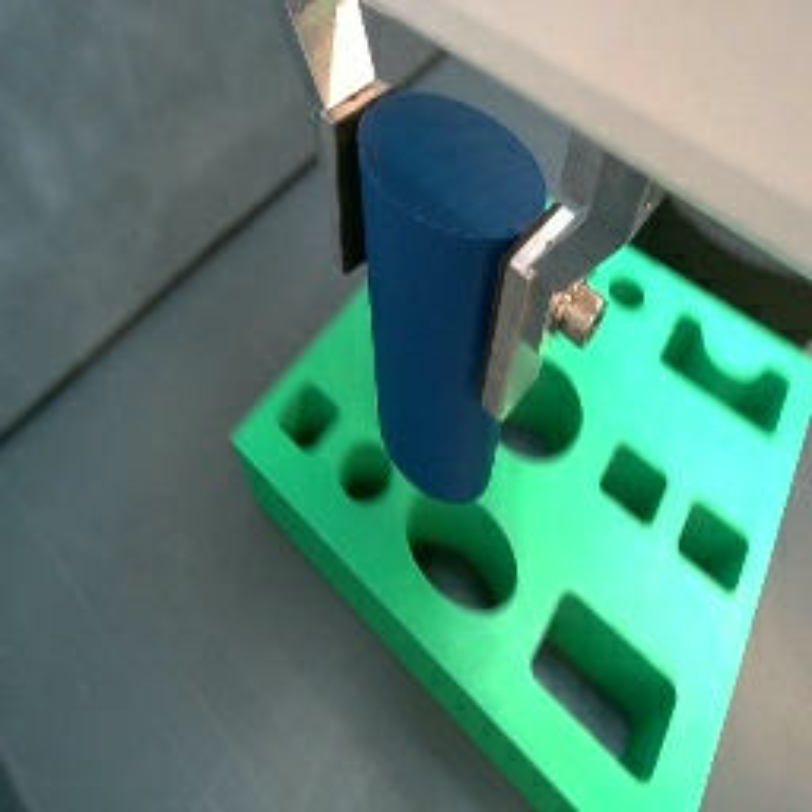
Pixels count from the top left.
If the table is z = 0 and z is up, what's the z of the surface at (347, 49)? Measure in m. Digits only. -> 0.191
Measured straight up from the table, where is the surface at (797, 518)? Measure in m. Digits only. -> 0.000
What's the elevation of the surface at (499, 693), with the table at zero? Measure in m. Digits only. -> 0.049
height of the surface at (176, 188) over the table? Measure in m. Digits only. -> 0.036
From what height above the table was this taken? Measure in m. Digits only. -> 0.260
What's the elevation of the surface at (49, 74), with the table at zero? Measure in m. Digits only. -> 0.103
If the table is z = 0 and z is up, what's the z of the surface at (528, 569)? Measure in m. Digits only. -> 0.049
